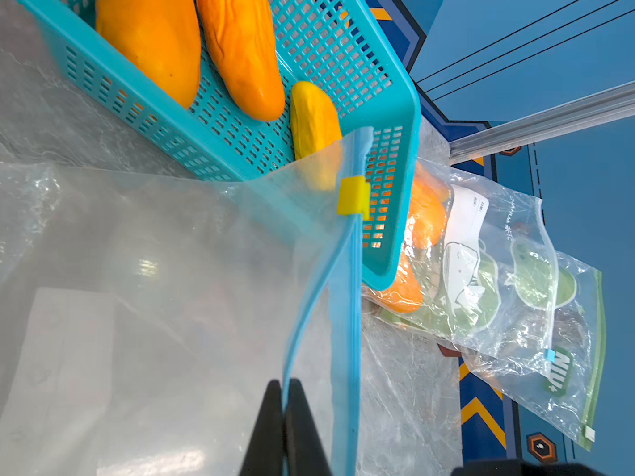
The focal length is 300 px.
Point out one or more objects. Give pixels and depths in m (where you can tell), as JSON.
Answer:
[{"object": "orange mangoes", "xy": [150, 27], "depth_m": 0.180}, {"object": "turquoise perforated plastic basket", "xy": [390, 101], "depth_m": 0.401}, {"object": "clear plastic zip-top bag", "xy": [144, 310]}]

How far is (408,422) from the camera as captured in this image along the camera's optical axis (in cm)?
49.6

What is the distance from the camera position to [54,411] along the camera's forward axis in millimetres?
182

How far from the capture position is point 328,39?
1.148 ft

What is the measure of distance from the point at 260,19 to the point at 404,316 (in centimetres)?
36.6

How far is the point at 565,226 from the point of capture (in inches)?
26.49

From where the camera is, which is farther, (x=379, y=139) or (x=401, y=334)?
(x=401, y=334)

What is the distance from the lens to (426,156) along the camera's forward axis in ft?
2.21

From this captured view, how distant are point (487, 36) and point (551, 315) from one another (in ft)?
1.40

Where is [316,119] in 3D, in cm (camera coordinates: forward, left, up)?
(33.5, 0.4, 12.6)

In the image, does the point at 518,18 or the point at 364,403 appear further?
the point at 518,18

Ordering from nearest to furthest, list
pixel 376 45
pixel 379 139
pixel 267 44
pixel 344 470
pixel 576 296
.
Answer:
pixel 344 470, pixel 267 44, pixel 376 45, pixel 379 139, pixel 576 296

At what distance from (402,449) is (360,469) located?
0.10m

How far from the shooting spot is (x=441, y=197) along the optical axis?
423 mm

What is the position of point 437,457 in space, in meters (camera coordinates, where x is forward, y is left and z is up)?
(0.551, -0.199, -0.349)

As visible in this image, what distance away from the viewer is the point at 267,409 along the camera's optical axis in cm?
8.1

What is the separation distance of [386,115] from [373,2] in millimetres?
202

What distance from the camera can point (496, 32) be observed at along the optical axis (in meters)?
0.52
